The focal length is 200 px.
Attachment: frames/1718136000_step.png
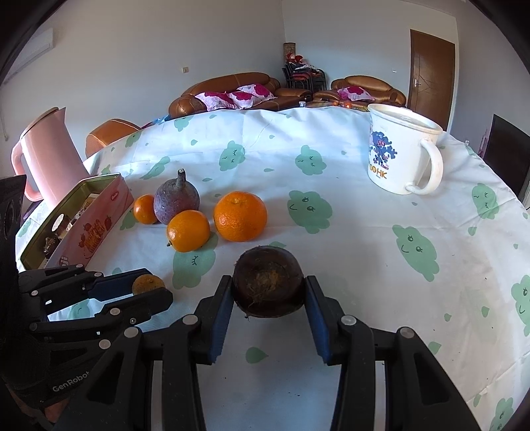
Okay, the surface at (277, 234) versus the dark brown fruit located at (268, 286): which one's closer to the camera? The dark brown fruit located at (268, 286)
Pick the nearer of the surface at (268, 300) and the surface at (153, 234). The surface at (268, 300)
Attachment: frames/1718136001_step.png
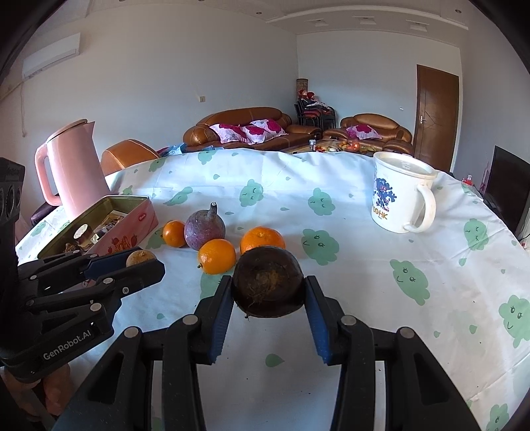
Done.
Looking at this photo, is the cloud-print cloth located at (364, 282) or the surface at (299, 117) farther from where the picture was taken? The surface at (299, 117)
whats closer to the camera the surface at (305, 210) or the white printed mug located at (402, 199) The white printed mug located at (402, 199)
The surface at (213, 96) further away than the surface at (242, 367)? Yes
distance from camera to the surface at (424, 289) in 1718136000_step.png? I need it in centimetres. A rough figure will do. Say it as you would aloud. Thirteen centimetres
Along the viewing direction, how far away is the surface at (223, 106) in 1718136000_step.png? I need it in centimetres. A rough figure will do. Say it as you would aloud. Two hundred one centimetres
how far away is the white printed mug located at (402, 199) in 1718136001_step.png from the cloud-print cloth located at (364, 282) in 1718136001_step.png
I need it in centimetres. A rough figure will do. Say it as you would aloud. Twelve centimetres
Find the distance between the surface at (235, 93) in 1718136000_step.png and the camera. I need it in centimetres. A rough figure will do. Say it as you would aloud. Two hundred twenty-two centimetres
